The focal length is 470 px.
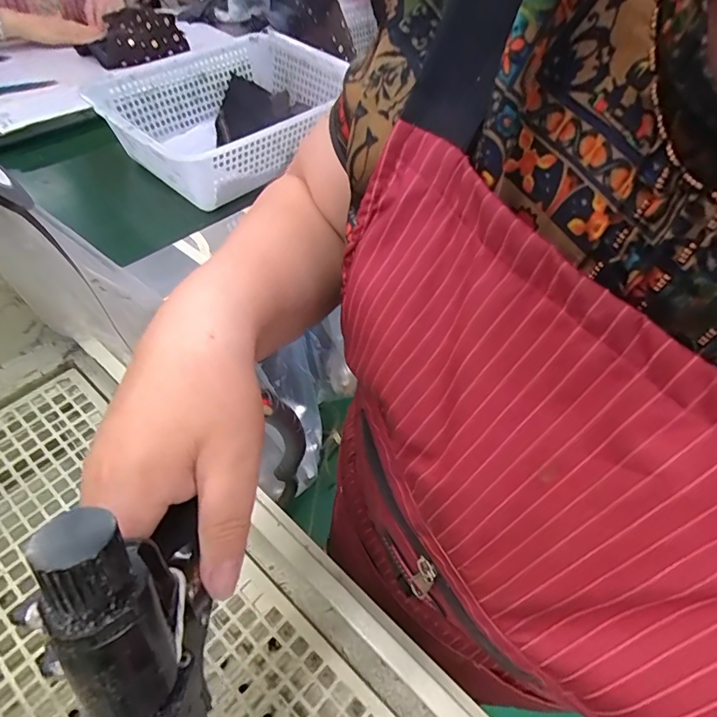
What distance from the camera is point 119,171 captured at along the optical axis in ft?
3.198

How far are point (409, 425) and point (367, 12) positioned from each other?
1.162 meters

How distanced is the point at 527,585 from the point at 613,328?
10.7 centimetres

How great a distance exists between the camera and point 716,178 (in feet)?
0.410

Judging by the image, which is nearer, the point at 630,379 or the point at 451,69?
the point at 630,379

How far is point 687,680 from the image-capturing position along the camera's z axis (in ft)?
0.497

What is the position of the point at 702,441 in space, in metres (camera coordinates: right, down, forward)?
(0.098, 0.024, 0.133)

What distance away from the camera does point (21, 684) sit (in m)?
0.311

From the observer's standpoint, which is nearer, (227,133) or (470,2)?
(470,2)

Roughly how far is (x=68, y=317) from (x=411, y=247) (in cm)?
36.5

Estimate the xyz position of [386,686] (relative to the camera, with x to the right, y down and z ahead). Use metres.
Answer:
(0.020, 0.228, 0.325)

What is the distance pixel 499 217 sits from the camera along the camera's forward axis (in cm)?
16.5

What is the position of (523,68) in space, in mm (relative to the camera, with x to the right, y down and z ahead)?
(55, -97, 157)

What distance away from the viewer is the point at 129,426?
7.03 inches

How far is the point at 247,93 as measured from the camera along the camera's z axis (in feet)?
2.987

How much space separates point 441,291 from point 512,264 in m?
0.035

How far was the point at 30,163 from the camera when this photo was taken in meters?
0.864

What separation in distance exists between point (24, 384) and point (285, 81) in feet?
2.481

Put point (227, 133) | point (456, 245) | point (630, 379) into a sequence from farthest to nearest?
point (227, 133), point (456, 245), point (630, 379)

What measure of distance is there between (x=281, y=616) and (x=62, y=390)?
0.295 meters

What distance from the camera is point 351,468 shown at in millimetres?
372

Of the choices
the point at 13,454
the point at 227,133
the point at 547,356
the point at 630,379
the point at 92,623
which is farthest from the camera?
the point at 227,133

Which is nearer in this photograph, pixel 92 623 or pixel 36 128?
pixel 92 623
